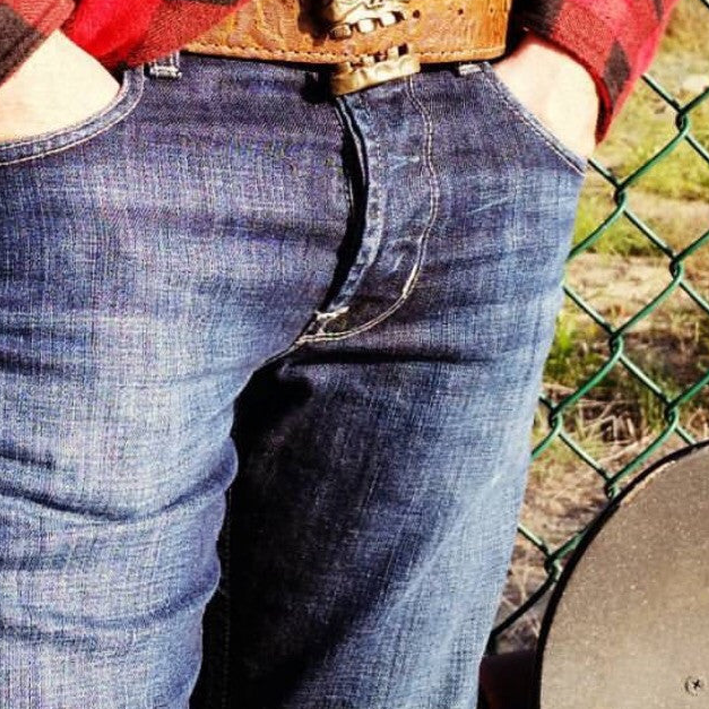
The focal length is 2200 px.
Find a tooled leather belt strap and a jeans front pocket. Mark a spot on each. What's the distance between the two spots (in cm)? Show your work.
Tooled leather belt strap: pixel (372, 16), depth ≈ 100.5 cm
Jeans front pocket: pixel (48, 139), depth ≈ 93.3 cm
Gap in the image plane ≈ 15.1 cm
Depth gap = 100.5 - 93.3 = 7.2 cm
Straight-line distance = √(gap in the image plane² + depth gap²) = √(15.1² + 7.2²) = 16.7 cm
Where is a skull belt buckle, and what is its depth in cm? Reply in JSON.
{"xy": [365, 11], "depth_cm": 100.3}
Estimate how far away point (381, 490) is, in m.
1.064
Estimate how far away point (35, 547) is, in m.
0.935
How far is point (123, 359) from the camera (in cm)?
94.3
